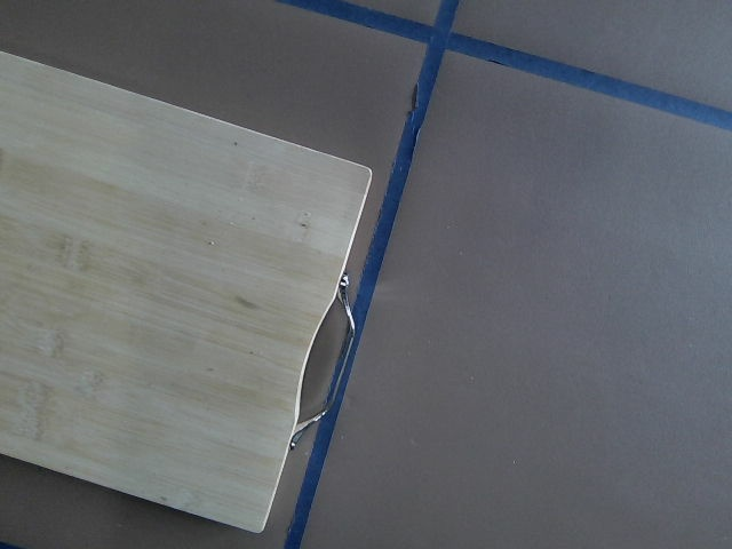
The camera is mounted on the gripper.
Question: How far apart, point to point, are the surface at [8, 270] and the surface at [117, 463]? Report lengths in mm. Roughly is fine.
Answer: Somewhere around 136mm.

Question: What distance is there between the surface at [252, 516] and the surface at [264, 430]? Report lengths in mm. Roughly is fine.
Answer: 57mm

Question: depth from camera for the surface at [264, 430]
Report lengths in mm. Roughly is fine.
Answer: About 328mm.

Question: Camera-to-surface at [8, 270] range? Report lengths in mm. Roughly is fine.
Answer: 318mm from the camera.

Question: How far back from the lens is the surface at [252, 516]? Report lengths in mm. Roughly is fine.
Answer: Approximately 334mm.

